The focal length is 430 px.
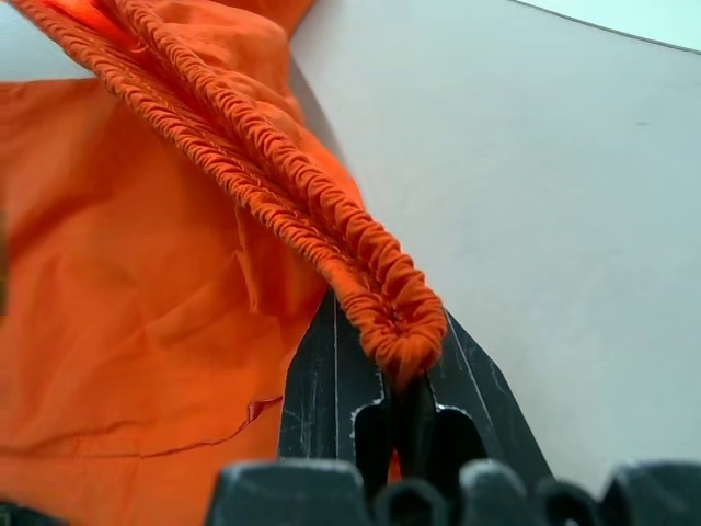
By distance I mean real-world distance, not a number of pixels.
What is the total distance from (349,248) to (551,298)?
0.477ft

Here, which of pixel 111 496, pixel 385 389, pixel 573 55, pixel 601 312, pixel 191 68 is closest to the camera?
pixel 385 389

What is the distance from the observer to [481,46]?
278 millimetres

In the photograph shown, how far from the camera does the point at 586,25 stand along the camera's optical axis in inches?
10.98

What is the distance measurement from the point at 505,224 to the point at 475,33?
0.517 feet

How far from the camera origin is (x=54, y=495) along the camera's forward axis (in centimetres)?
13.6

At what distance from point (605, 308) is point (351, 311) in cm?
15.9

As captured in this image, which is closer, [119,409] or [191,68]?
[191,68]

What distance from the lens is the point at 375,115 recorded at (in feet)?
0.830

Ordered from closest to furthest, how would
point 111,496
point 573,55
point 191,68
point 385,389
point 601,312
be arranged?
point 385,389 < point 191,68 < point 111,496 < point 601,312 < point 573,55

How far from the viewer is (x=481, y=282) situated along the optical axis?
19.1 cm

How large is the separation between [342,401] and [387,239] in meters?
0.026

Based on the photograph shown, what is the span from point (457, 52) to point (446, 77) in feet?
0.089

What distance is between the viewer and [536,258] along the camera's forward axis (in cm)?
19.5

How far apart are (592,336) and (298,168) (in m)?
0.155

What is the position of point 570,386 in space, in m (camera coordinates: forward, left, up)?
(0.167, -0.088, -0.048)

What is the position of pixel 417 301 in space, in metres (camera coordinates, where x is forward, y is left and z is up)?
(0.067, -0.011, -0.006)

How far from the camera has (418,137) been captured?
0.240 metres

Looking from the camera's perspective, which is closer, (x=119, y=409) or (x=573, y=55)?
(x=119, y=409)

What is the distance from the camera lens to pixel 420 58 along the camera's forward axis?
0.910ft

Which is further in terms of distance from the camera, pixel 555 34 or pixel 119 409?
pixel 555 34

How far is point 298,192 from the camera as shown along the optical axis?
0.076m

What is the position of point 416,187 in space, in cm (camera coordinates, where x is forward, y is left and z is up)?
(22.1, -3.7, 3.8)
